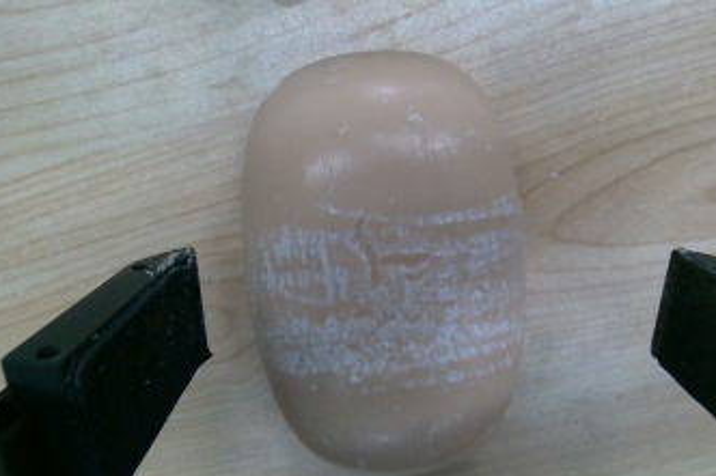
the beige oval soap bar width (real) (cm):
5.3
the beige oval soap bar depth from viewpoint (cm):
8.4
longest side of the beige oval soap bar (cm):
8.2
